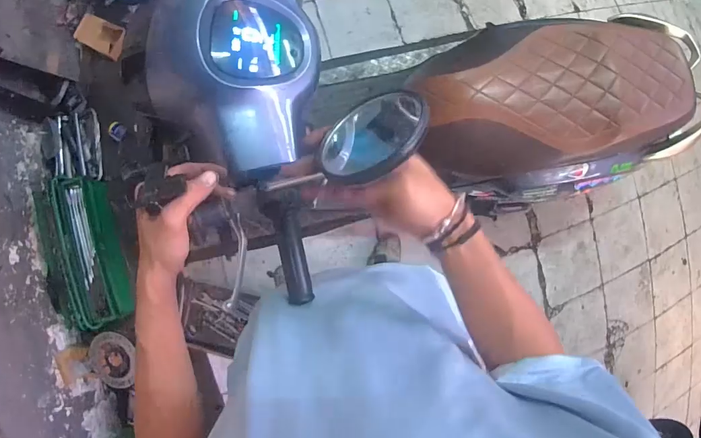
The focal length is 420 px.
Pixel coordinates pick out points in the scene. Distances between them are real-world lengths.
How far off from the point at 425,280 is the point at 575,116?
49.6cm

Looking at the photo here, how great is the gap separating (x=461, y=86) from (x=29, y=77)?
1.676 m

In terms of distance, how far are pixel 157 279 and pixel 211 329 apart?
1.240 metres

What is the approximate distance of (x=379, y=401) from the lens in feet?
1.012

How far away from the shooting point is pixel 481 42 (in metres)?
0.853

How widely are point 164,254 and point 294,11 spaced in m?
0.361

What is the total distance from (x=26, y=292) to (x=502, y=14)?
2.245 metres

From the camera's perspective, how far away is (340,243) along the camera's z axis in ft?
5.001

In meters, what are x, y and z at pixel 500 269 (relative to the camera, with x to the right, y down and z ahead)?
(0.155, 0.056, 0.409)

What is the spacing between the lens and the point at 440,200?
399mm

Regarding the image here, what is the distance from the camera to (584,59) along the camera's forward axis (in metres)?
0.737

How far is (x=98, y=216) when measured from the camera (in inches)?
52.37

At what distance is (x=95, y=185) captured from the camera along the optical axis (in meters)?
1.315

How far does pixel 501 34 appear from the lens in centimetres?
84.5

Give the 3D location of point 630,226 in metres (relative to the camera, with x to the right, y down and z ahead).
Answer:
(1.270, 0.091, 1.567)

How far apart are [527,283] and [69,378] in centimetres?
188.5

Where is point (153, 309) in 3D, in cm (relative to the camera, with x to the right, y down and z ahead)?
(-20.5, 10.3, 39.9)

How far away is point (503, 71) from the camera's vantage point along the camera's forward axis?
0.779 m
